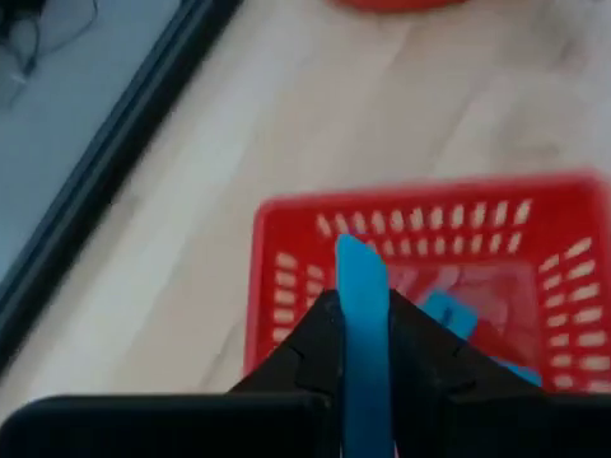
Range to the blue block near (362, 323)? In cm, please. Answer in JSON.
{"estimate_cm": 9.0}
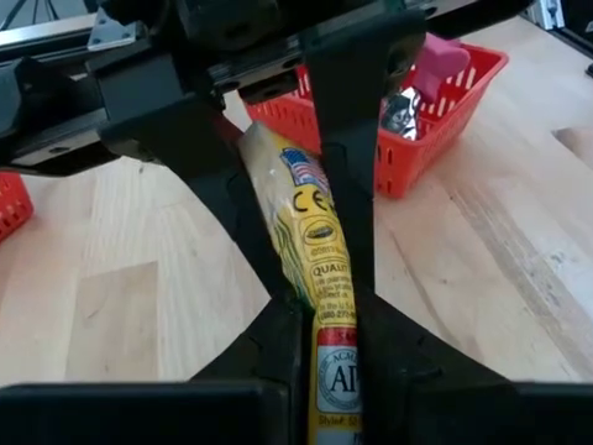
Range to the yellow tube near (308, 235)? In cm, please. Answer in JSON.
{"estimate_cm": 9.9}
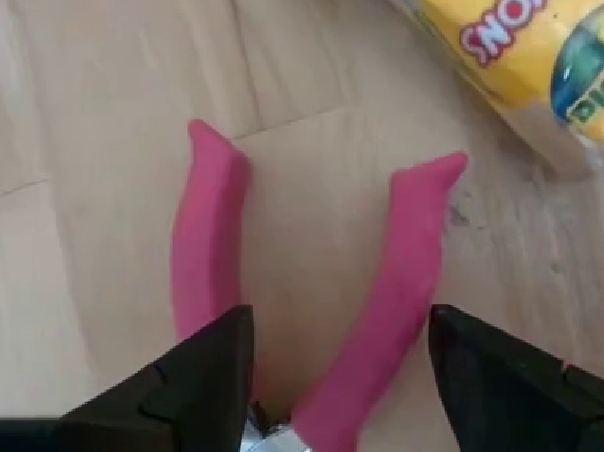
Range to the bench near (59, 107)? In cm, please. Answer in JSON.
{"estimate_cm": 13.4}
